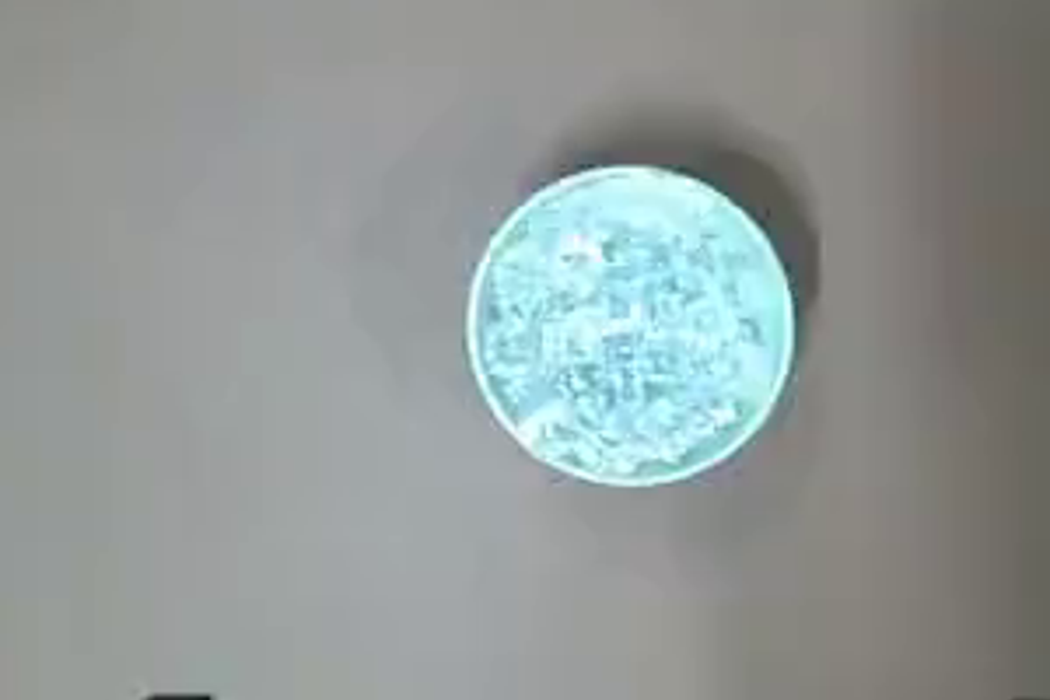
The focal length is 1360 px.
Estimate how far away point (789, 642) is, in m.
0.64
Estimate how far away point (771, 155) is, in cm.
60.7
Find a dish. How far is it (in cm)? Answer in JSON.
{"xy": [635, 323], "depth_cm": 58.2}
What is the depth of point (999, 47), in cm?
59.8
